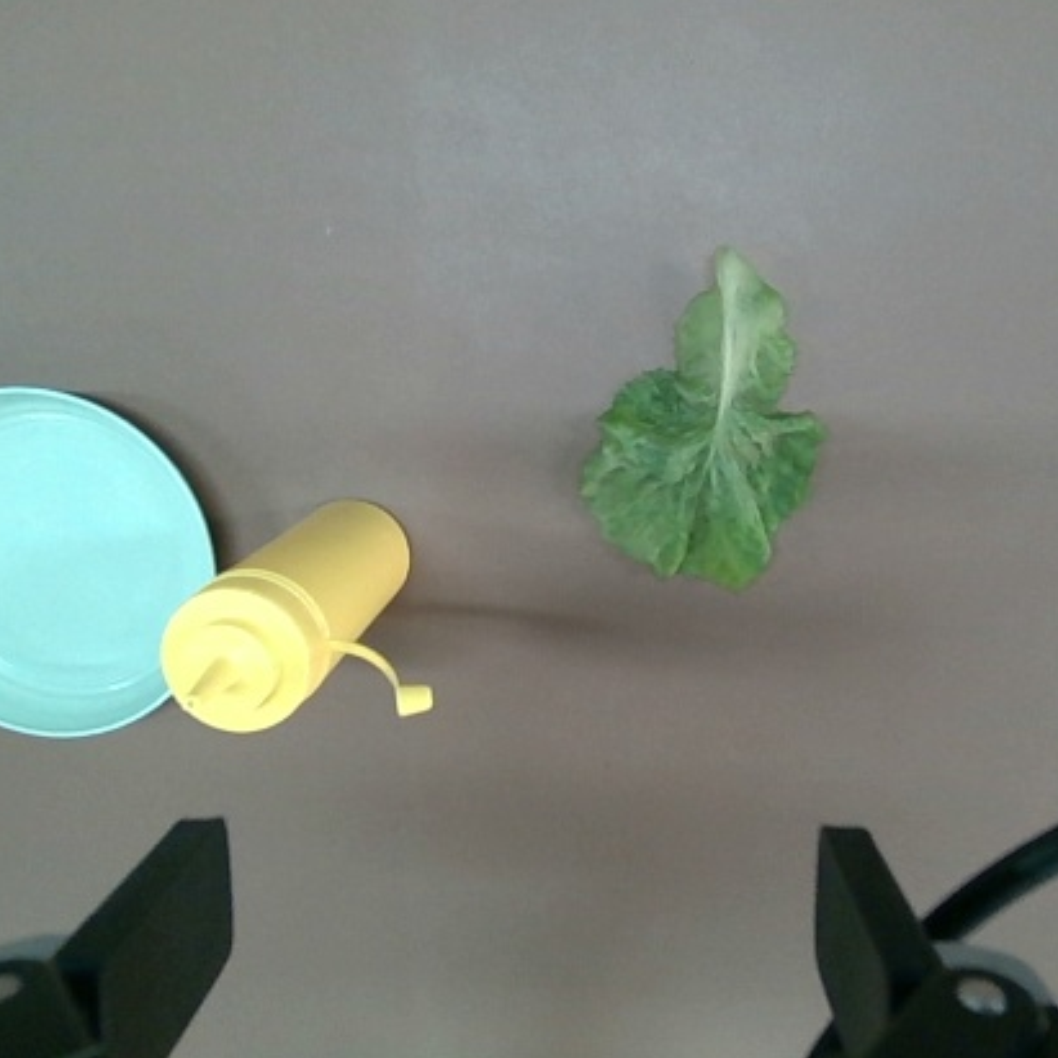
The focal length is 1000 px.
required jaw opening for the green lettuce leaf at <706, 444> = 11 cm
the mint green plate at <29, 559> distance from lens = 56 cm
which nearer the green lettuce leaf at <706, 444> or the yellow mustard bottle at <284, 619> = the yellow mustard bottle
